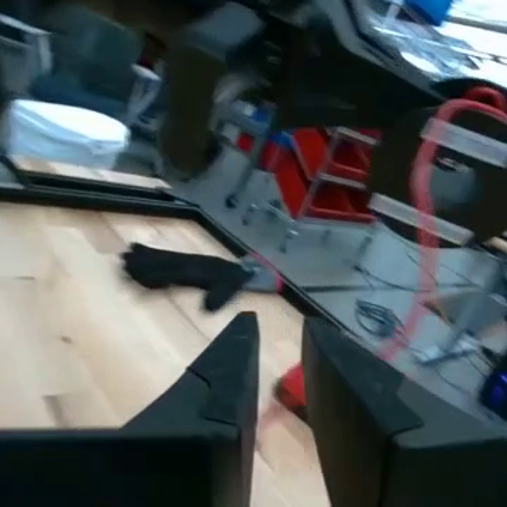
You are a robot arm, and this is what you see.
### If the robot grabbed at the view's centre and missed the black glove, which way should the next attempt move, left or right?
Left.

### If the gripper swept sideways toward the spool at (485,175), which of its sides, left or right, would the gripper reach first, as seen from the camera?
Left.

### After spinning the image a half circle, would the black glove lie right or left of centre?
Right.

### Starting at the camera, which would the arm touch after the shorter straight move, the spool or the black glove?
The spool.

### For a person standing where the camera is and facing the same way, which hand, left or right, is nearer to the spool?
Right.

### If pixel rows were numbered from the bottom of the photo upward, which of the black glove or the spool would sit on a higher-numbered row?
The spool.

